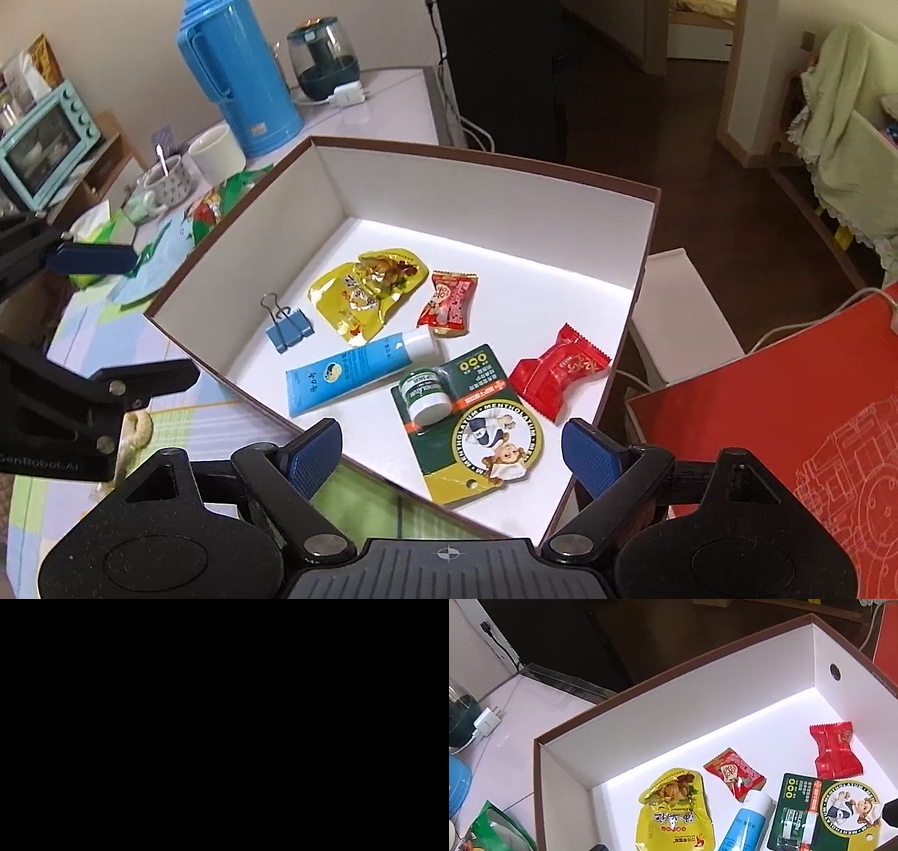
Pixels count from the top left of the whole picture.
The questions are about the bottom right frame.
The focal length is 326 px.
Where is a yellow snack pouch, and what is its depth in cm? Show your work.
Pixel: (673, 814)
Edge pixels: (638, 813), (709, 810)
Apparent size = √((709 − 638)² + (813 − 810)²) = 71 px
True size ≈ 7.7 cm
Depth = focal length × true size / apparent size = 326 × 7.7 / 71 = 35.4 cm
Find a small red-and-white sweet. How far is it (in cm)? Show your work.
Pixel: (735, 773)
Edge pixels: (725, 783), (746, 762)
Apparent size = √((746 − 725)² + (783 − 762)²) = 30 px
True size ≈ 3.3 cm
Depth = focal length × true size / apparent size = 326 × 3.3 / 30 = 35.9 cm
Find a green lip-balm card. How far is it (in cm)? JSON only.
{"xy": [827, 823], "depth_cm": 31.2}
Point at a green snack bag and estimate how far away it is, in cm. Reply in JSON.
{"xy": [491, 847], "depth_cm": 32.7}
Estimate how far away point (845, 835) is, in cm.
29.8
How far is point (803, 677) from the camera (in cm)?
39.0
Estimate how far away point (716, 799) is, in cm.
36.5
